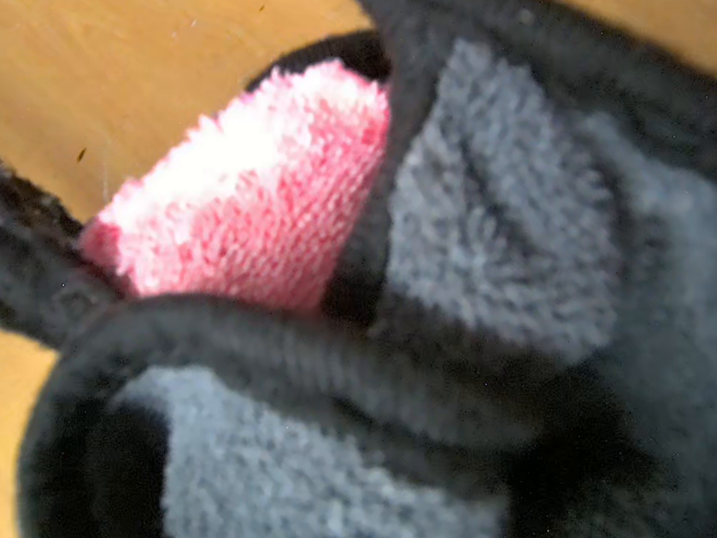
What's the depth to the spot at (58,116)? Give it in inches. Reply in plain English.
The camera's distance to the spot at (58,116) comes out to 14.5 inches.
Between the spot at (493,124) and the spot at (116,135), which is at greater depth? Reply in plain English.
Checking the spot at (493,124) against the spot at (116,135), the farther from the camera turns out to be the spot at (116,135).
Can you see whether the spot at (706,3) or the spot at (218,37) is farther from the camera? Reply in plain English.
In terms of distance to the camera, between the spot at (706,3) and the spot at (218,37) the larger belongs to the spot at (218,37).
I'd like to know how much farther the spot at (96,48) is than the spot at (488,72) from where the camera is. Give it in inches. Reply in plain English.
Depth-wise, the spot at (96,48) exceeds the spot at (488,72) by 12.3 inches.
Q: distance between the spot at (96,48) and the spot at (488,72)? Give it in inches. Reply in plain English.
The spot at (96,48) and the spot at (488,72) are 16.2 inches apart.
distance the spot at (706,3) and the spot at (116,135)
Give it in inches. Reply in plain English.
The estimated distance from the spot at (116,135) to the spot at (706,3) is 14.4 inches.
